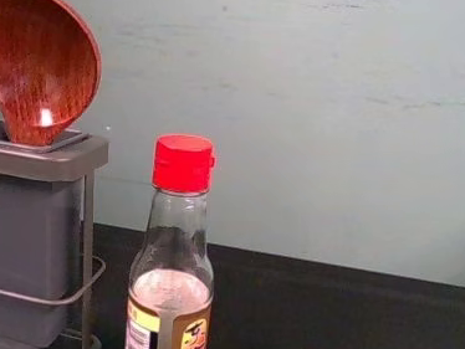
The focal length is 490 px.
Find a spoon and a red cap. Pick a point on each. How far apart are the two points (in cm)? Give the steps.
Spoon: pixel (35, 46), depth ≈ 22.3 cm
Red cap: pixel (184, 155), depth ≈ 22.2 cm
Gap in the image plane ≈ 8.4 cm
Depth gap = 22.3 − 22.2 = 0.1 cm
Straight-line distance = √(gap in the image plane² + depth gap²) = √(8.4² + 0.1²) = 8.4 cm
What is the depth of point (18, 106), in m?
0.236
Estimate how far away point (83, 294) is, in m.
0.284
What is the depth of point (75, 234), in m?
0.275
